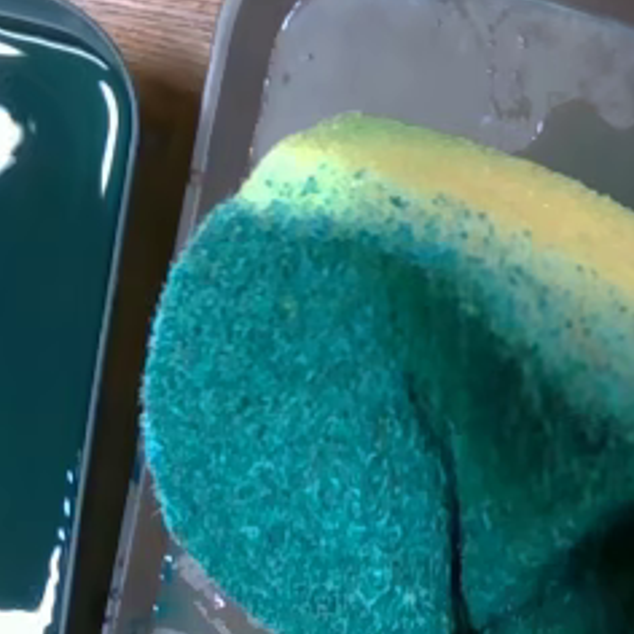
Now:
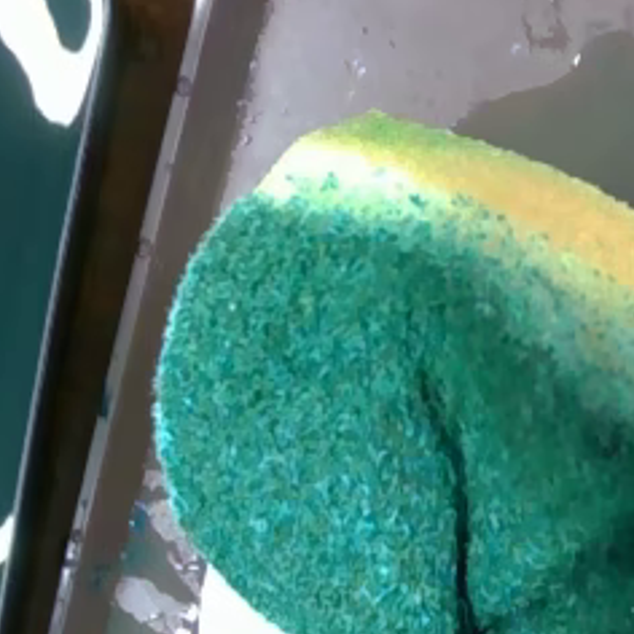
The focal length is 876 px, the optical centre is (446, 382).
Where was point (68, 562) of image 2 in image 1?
[107, 619]
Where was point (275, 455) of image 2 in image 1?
moved
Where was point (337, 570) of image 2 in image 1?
moved
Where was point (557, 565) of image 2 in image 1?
moved
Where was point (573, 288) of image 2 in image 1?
moved
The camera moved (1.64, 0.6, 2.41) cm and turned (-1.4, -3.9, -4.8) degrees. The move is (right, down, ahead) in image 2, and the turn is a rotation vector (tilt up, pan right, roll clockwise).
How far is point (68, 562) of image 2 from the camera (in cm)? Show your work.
Match in image 1: (107, 619)
Lens distortion: small
With the camera's turn undone = (107, 619) rotated by (1.4, 3.9, 4.8) degrees = (159, 565)
Parallax in x = 159 - 68 = 91 px
Pixels from centre = 159 - 446 = -287 px
Depth = (focal length · move right - pixels from centre · move ahead) / parallax = (876 · 1.64 - (-287) · 2.41) / 91 = (1436.64 - (-691.67)) / 91 = 2128.31 / 91 = 23.4 cm
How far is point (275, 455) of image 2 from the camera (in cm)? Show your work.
Match in image 1: it moved, so can't triangulate
Depth by eye ≈ 7.4 cm
